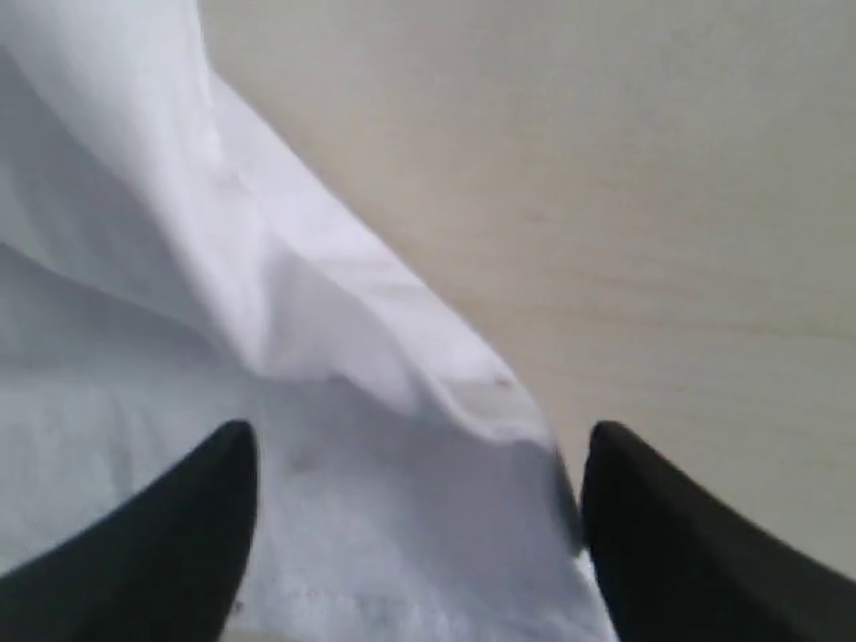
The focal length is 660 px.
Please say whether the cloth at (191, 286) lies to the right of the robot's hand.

No

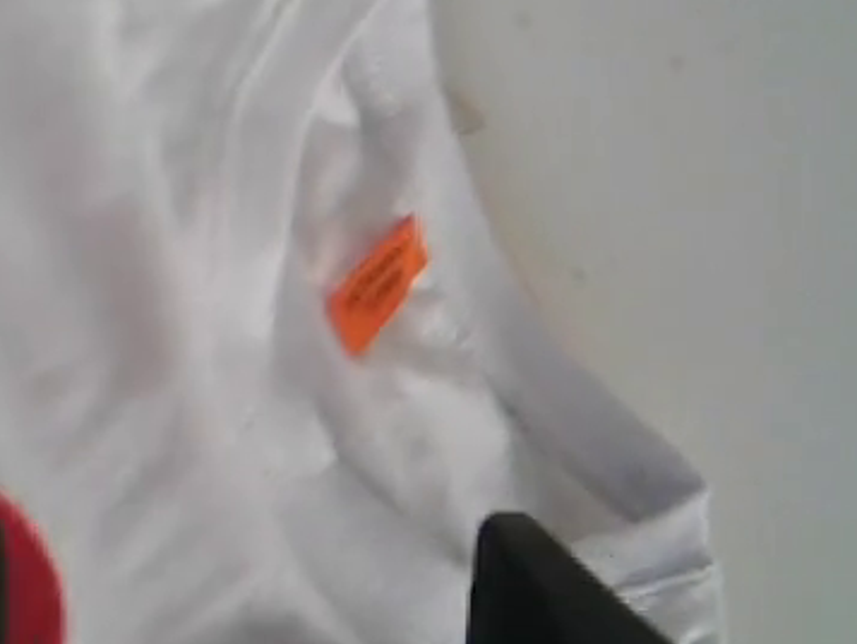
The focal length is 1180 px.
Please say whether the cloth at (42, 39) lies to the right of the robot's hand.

No

